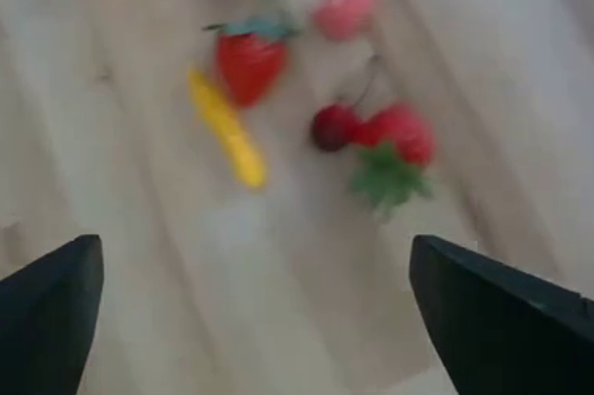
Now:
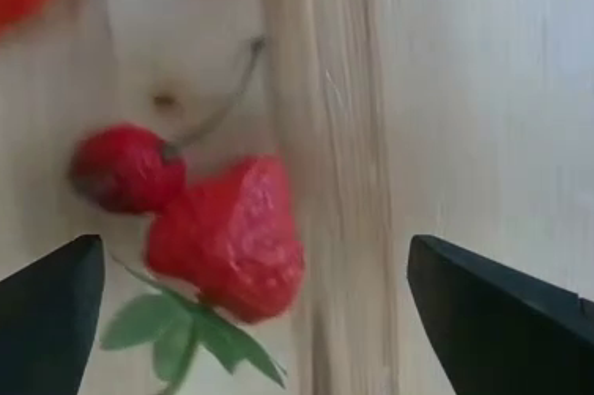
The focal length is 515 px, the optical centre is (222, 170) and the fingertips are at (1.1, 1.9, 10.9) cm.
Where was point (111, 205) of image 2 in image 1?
[333, 140]
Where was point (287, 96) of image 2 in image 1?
[396, 76]
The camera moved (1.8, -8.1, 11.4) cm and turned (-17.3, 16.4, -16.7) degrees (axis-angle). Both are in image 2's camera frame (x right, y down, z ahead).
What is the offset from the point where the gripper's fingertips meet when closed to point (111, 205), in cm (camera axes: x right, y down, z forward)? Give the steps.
Same point in image 1: (333, 140)
Lens distortion: small
With the camera's turn undone = (333, 140) rotated by (17.3, -16.4, 16.7) degrees = (214, -6)
Disparity in y = -6 − 205 = -211 px
Pixels from centre = -6 − 170 = -176 px
Depth = (focal length × move down − pixels from centre × move ahead) ÷ disparity = (515 × (-8.1) − (-176) × 11.4) ÷ (-211) = (-4171.5 − (-2006.4)) ÷ (-211) = -2165.1 ÷ (-211) = 10.3 cm
Right of the camera = (x − centre x) × depth ÷ focal length = (111 − 222) × 10.3 ÷ 515 = -2.2 cm
Down from the camera = (y − centre y) × depth ÷ focal length = (205 − 170) × 10.3 ÷ 515 = 0.7 cm
From the fingertips = (right, down, depth) − fingertips = (-2.2, 0.7, 10.3) − (1.1, 1.9, 10.9) = (-3.3, -1.2, -0.6) cm
Between the fingers? maybe
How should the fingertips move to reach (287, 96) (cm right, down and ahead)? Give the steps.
Same point in image 1: (396, 76)
Lens distortion: small
With the camera's turn undone = (396, 76) rotated by (17.3, -16.4, 16.7) degrees = (295, -50)
Disparity in y = -50 − 96 = -146 px
Pixels from centre = -50 − 170 = -220 px
Depth = (focal length × move down − pixels from centre × move ahead) ÷ disparity = (515 × (-8.1) − (-220) × 11.4) ÷ (-146) = (-4171.5 − (-2508)) ÷ (-146) = -1663.5 ÷ (-146) = 11.4 cm
Right of the camera = (x − centre x) × depth ÷ focal length = (287 − 222) × 11.4 ÷ 515 = 1.4 cm
Down from the camera = (y − centre y) × depth ÷ focal length = (96 − 170) × 11.4 ÷ 515 = -1.6 cm
From the fingertips = (right, down, depth) − fingertips = (1.4, -1.6, 11.4) − (1.1, 1.9, 10.9) = (0.3, -3.5, 0.5) cm
Between the fingers? no
